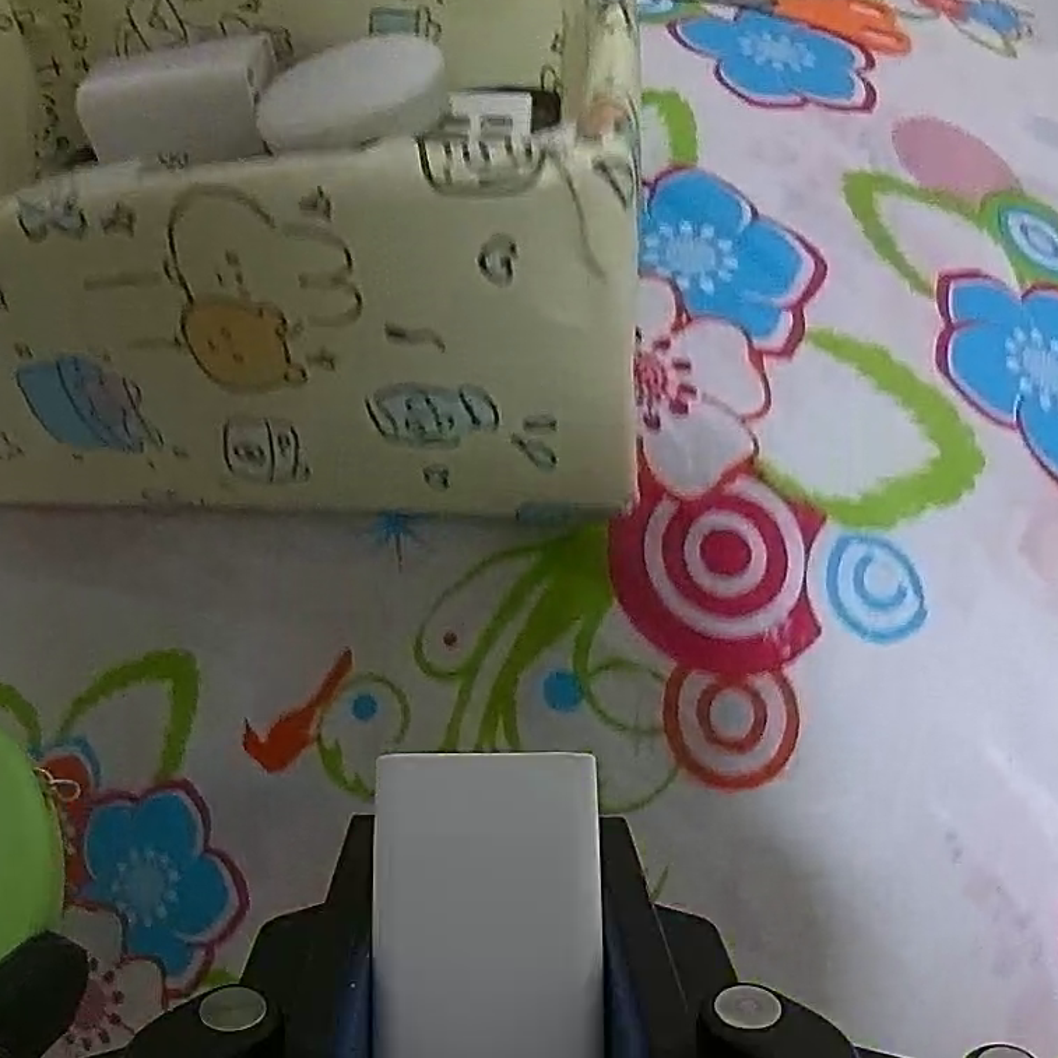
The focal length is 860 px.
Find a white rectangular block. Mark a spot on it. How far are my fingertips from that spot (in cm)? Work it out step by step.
Where the fingertips would meet: at (492, 865), depth ≈ 12.9 cm
White rectangular block: at (488, 945), depth ≈ 8.8 cm
Ahead = object depth - fingertip depth = 8.8 - 12.9 = -4.1 cm
Right of the fingertips ≈ -0.1 cm
Down from the fingertips ≈ -0.3 cm
Straight-line distance = √(ahead² + right² + down²) = √((-4.1)² + (-0.1)² + (-0.3)²) = 4.1 cm
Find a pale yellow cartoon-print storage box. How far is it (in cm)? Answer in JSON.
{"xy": [242, 343], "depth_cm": 13.3}
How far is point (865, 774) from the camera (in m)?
0.168
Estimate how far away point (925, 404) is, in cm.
20.2
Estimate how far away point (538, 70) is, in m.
0.215
